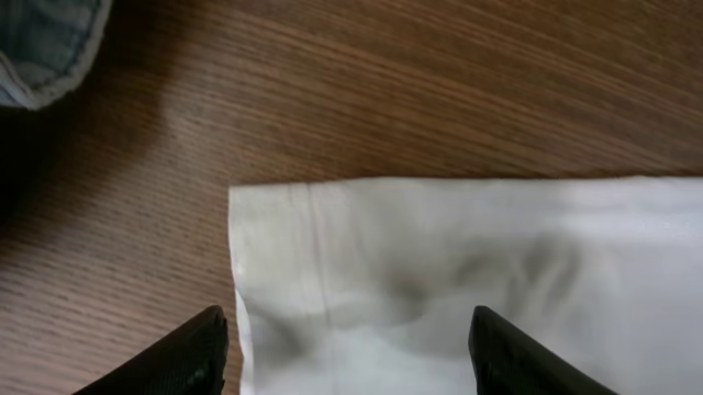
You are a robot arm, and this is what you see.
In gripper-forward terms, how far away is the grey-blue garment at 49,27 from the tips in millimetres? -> Something like 26 millimetres.
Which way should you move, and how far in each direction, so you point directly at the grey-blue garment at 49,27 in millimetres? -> You'd go 74 millimetres to the left and 72 millimetres up.
